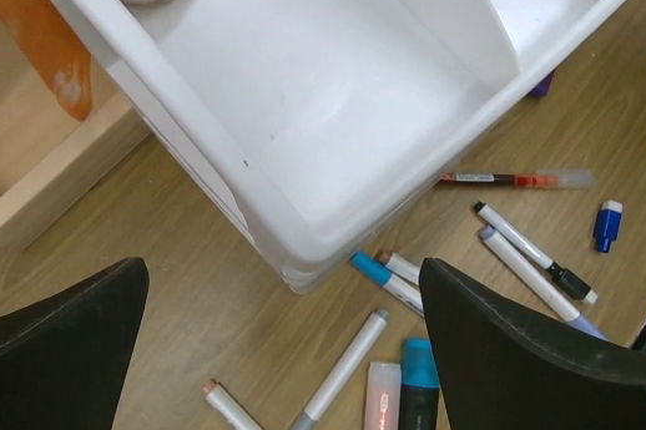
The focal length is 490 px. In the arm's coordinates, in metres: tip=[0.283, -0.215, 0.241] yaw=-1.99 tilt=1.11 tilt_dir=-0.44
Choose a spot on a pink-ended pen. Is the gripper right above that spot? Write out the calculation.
Pink-ended pen: at (237, 413)
Going straight down, the gripper lands at: (281, 269)
Error right in the picture ≈ -0.033 m
Error up in the picture ≈ -0.077 m
Picture right, in the arm's axes = (cos(yaw), sin(yaw)) = (cos(-1.99), sin(-1.99)) = (-0.407, -0.913)
Picture up, in the arm's axes = (-sin(yaw), cos(yaw)) = (0.913, -0.407)
Move = error right · picture right + error up · picture up = -0.033 · (-0.407, -0.913) + (-0.077) · (0.913, -0.407) = (-0.057, 0.061) m
Goal = tip + move = (0.283, -0.215) + (-0.057, 0.061) = (0.226, -0.154) m
Distance to move = √((-0.057)² + 0.061²) = 0.083 m
Lined up (within 0.02 m)? 0.083 ≥ 0.02, so no
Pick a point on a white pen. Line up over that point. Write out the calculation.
White pen: at (376, 325)
Going straight down, the gripper lands at: (281, 269)
Error right in the picture ≈ 0.066 m
Error up in the picture ≈ -0.018 m
Picture right, in the arm's axes = (cos(yaw), sin(yaw)) = (cos(-1.99), sin(-1.99)) = (-0.407, -0.913)
Picture up, in the arm's axes = (-sin(yaw), cos(yaw)) = (0.913, -0.407)
Move = error right · picture right + error up · picture up = 0.066 · (-0.407, -0.913) + (-0.018) · (0.913, -0.407) = (-0.043, -0.053) m
Goal = tip + move = (0.283, -0.215) + (-0.043, -0.053) = (0.240, -0.268) m
Distance to move = √((-0.043)² + (-0.053)²) = 0.068 m
Already lined up (within 0.02 m)? 0.068 ≥ 0.02, so no
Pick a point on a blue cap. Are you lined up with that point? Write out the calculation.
Blue cap: at (419, 370)
Going straight down, the gripper lands at: (281, 269)
Error right in the picture ≈ 0.095 m
Error up in the picture ≈ -0.049 m
Picture right, in the arm's axes = (cos(yaw), sin(yaw)) = (cos(-1.99), sin(-1.99)) = (-0.407, -0.913)
Picture up, in the arm's axes = (-sin(yaw), cos(yaw)) = (0.913, -0.407)
Move = error right · picture right + error up · picture up = 0.095 · (-0.407, -0.913) + (-0.049) · (0.913, -0.407) = (-0.083, -0.067) m
Goal = tip + move = (0.283, -0.215) + (-0.083, -0.067) = (0.200, -0.282) m
Distance to move = √((-0.083)² + (-0.067)²) = 0.107 m
Lined up (within 0.02 m)? 0.107 ≥ 0.02, so no
